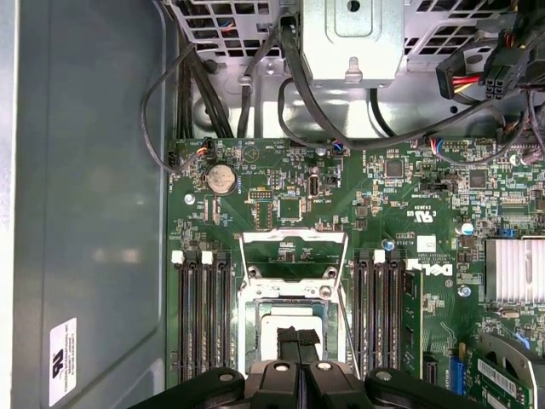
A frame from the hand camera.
Distance from camera to the cpu cover at pixel [294, 233]: does it exceed 15 cm?
Yes
Judge whether the heatsink at pixel [515, 271] lies more than 10 cm away from the camera.
Yes
Tell me which of the surface at [390, 14] and the surface at [454, 67] sits nearer to the lens.
The surface at [390, 14]
Camera distance of the metal bracket at pixel [351, 37]? No need to be exact.
Around 16 cm
Let me check the distance from the heatsink at pixel [515, 271] to the surface at [60, 299]. No need to be exact.
Around 26 cm
Where along the depth axis is the surface at [481, 319], counting from the camera? No need to be exact.
Around 23 cm
